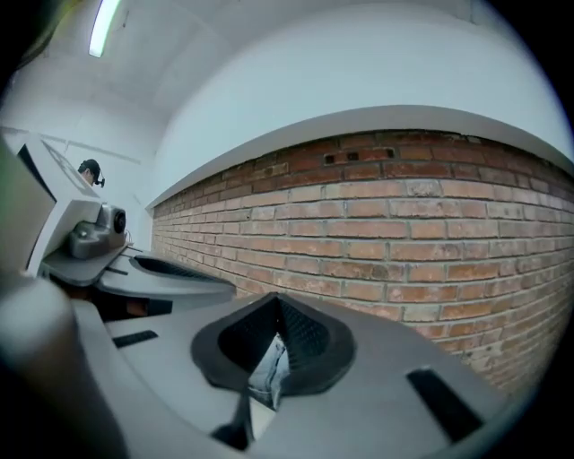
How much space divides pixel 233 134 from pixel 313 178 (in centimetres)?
35.6

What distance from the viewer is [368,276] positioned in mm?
323

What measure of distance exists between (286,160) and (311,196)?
0.183 metres

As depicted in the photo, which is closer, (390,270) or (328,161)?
(390,270)

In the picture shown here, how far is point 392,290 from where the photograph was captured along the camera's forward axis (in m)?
0.285

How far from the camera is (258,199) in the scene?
533 mm

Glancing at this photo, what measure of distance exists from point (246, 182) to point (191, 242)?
0.560 metres

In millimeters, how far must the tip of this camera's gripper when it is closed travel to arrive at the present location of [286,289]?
366

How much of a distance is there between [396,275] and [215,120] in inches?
38.56

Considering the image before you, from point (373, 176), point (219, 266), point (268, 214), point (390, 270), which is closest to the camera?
point (390, 270)

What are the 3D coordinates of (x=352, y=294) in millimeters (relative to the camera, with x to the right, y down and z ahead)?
(200, 185, 338)

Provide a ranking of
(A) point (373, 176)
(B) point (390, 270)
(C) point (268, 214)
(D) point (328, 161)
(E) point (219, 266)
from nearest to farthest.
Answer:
(B) point (390, 270)
(A) point (373, 176)
(D) point (328, 161)
(C) point (268, 214)
(E) point (219, 266)

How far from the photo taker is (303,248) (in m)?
0.424

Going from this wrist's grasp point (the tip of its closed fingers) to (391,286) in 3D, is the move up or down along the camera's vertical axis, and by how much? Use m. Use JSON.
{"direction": "down", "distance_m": 0.100}

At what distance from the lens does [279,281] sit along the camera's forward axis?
45.4cm

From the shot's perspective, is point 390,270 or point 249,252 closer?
point 390,270

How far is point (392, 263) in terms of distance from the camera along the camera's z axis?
0.970ft

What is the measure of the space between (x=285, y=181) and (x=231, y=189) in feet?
0.968

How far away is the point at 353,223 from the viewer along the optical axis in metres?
0.357

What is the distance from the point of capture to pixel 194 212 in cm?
79.6

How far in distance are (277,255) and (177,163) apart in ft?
3.100

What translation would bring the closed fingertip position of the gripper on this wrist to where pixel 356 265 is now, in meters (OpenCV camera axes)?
(0.215, 0.049, 0.236)

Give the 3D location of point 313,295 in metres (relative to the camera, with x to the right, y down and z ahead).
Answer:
(0.099, 0.206, 0.392)

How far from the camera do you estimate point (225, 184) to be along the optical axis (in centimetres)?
65.3

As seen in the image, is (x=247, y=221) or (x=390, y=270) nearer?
(x=390, y=270)

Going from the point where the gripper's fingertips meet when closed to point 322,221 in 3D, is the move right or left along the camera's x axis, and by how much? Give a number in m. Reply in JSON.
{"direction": "right", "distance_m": 0.132}

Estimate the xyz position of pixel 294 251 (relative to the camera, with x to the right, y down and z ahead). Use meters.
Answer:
(0.042, 0.073, 0.437)
